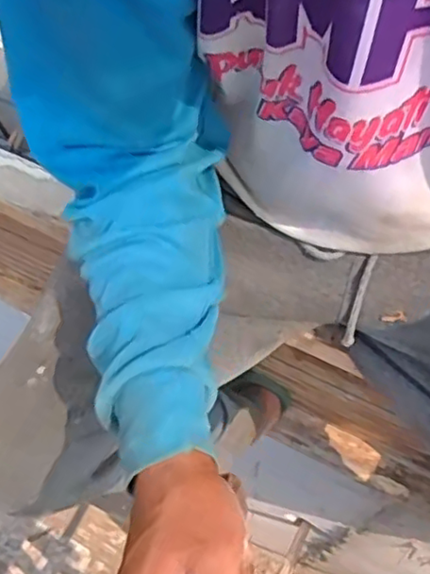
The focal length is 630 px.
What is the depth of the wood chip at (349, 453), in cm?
92.9
